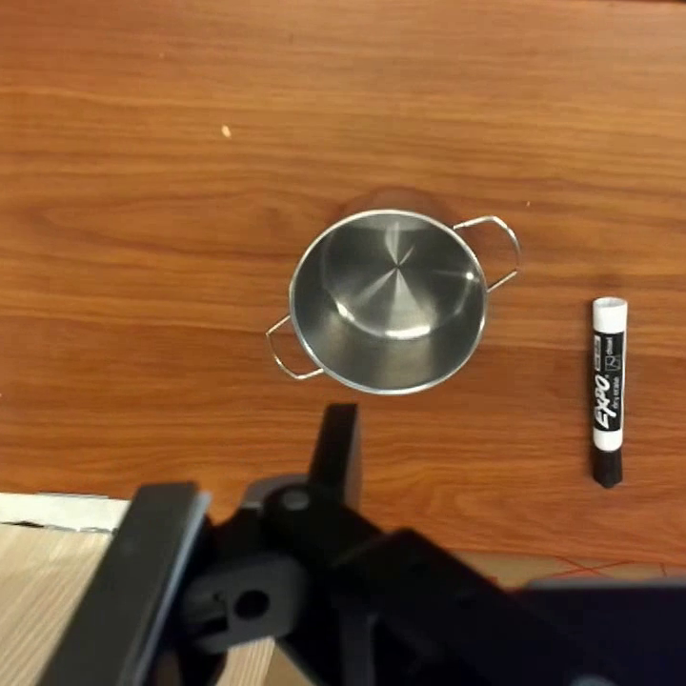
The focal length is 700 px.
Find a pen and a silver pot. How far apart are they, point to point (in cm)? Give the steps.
Pen: at (610, 390), depth ≈ 41.0 cm
Silver pot: at (391, 303), depth ≈ 41.2 cm
Difference across the image ≈ 13.8 cm
Depth difference = 41.2 − 41.0 = 0.2 cm
Distance = √(difference across the image² + depth difference²) = √(13.8² + 0.2²) = 13.8 cm
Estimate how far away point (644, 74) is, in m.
0.363
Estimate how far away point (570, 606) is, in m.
0.089
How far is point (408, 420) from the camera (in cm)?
44.2
